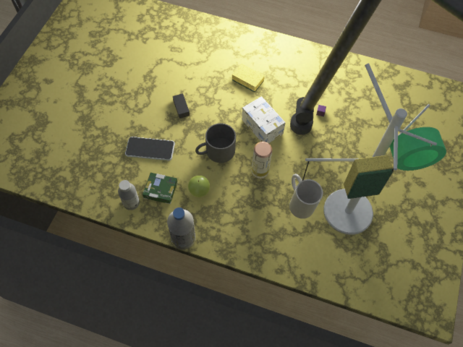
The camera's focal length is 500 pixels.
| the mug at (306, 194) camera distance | 1.34m |
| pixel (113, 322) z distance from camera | 1.64m |
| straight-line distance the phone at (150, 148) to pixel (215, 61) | 0.41m |
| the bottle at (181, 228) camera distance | 1.31m |
